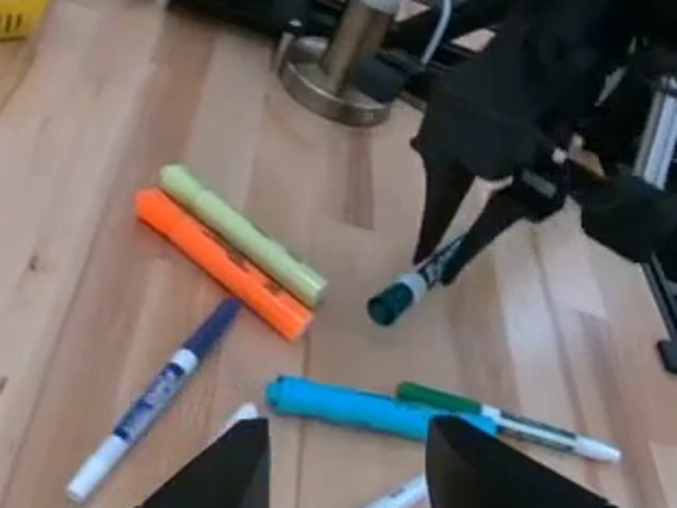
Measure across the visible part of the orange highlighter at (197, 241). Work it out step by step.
True size ≈ 12.2 cm
Opposite edges: (138, 193), (304, 329)
Apparent size = √((304 - 138)² + (329 - 193)²) = 215 px
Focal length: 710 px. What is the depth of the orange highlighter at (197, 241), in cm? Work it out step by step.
Distance = focal length · true size / apparent size = 710 · 12.2 / 215 = 40.3 cm
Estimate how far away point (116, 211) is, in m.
0.399
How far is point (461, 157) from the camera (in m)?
0.322
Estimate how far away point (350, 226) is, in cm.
46.2
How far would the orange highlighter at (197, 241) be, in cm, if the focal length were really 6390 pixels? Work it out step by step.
Distance = focal length · true size / apparent size = 6390 · 12.2 / 215 = 362.6 cm
